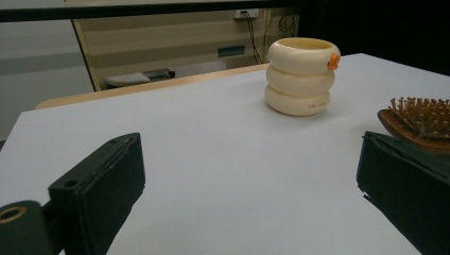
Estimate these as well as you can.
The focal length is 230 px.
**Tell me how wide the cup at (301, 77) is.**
About 9.5 cm.

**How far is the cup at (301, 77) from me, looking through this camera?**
About 31.6 cm.

